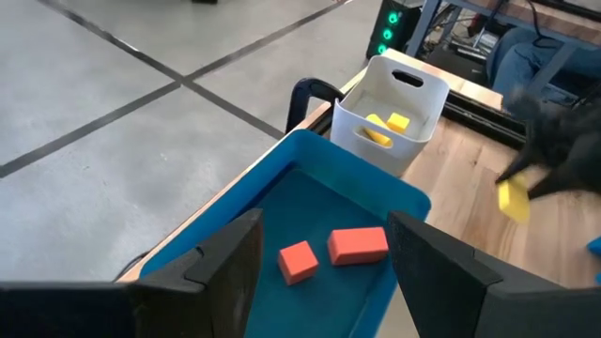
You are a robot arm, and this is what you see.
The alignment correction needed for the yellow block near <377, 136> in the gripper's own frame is 9.0 cm to the right and 4.1 cm down.
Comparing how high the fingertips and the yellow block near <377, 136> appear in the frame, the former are lower.
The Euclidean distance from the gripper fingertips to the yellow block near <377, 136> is 32.6 cm.
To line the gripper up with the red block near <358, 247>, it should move 4.9 cm to the right and 13.3 cm down.
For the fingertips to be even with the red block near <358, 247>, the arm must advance 18.4 cm.
